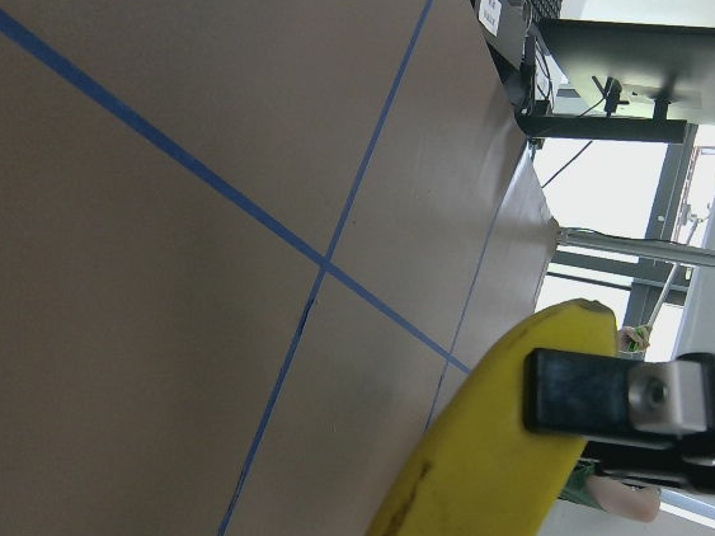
the spot at pixel column 320, row 521 observed depth:
680 mm
distance from camera to the spot at pixel column 178, row 41:
397 mm
camera distance difference the spot at pixel column 315, row 254 vs the spot at pixel column 56, row 125:
234 mm
the spot at pixel column 427, row 532 observed depth:
135 mm
farther one between the spot at pixel column 427, row 446 and the spot at pixel column 311, row 440:
the spot at pixel column 311, row 440
range the spot at pixel column 320, row 521 to the spot at pixel column 56, row 125:
524 mm
point-to-point distance the spot at pixel column 427, row 446–the spot at pixel column 427, row 532:
20 mm
est. distance the spot at pixel column 315, row 254 to the spot at pixel column 311, row 440:
206 mm
